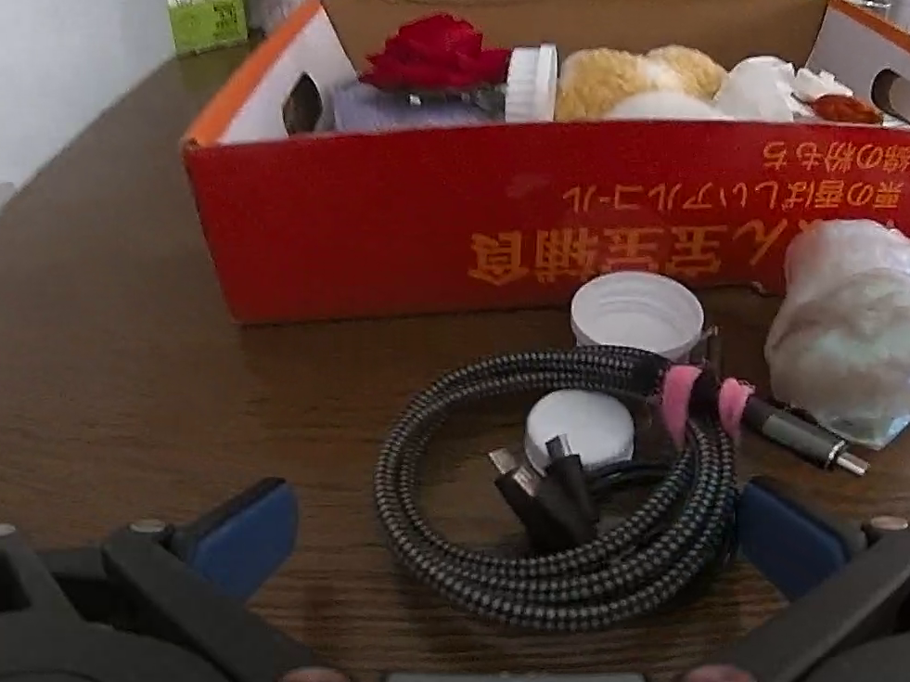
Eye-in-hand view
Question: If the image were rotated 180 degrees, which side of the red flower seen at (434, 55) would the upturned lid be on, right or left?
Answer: left

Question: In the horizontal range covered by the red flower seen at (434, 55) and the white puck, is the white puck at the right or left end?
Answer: right

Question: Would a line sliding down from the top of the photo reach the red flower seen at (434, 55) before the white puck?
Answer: yes

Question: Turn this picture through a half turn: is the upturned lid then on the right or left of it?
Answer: left

